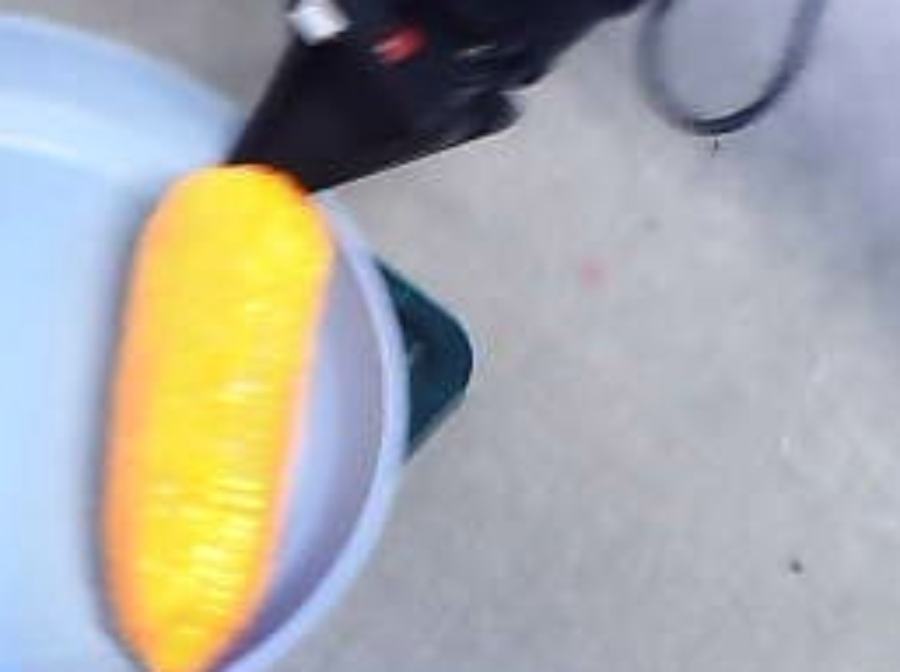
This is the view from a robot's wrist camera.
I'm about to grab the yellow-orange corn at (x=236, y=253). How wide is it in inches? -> approx. 2 in
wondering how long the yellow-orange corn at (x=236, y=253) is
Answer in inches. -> approx. 5 in
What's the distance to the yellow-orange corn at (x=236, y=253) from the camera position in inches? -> approx. 16 in
